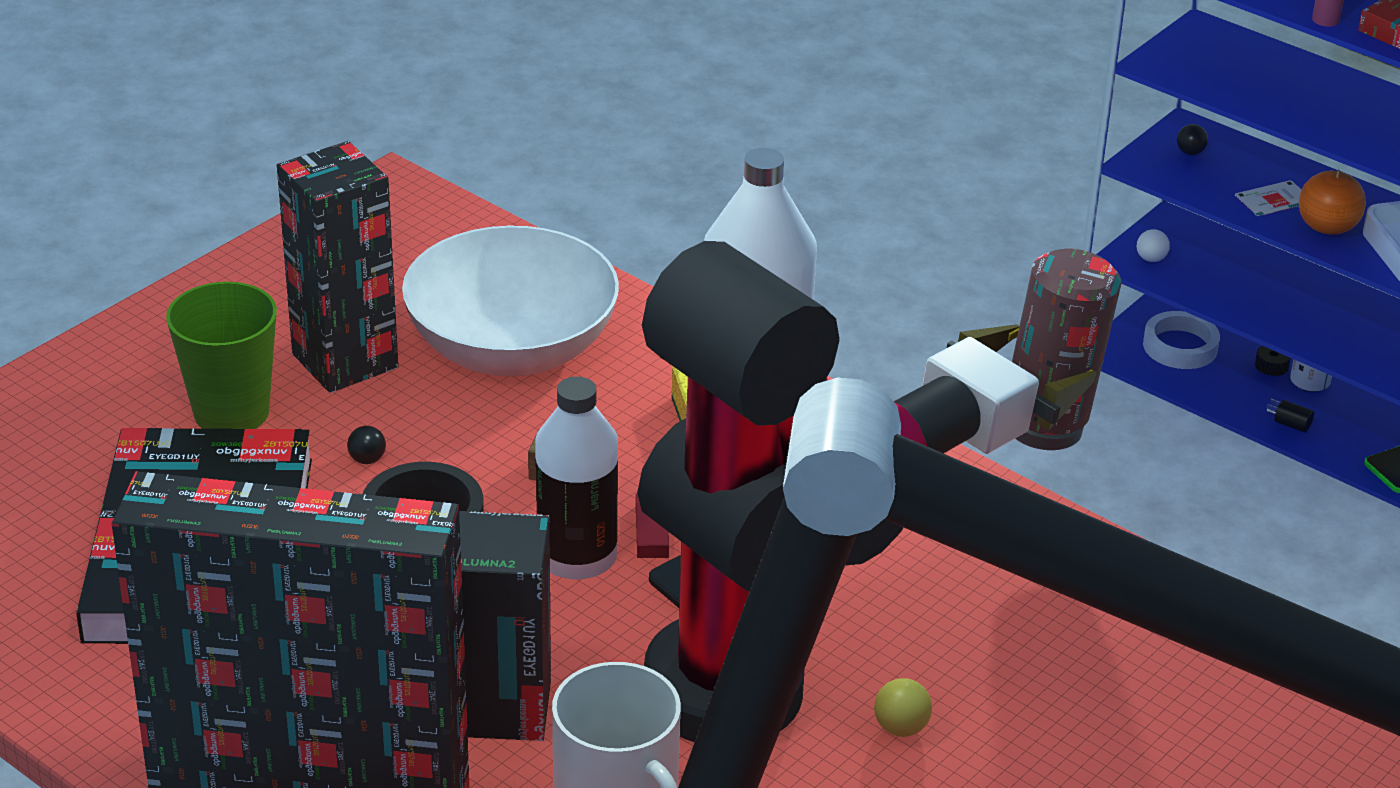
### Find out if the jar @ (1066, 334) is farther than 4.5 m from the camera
no

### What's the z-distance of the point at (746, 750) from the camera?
About 1.60 m.

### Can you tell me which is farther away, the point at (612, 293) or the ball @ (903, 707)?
That would be the point at (612, 293).

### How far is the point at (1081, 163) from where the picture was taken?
4.03 m.

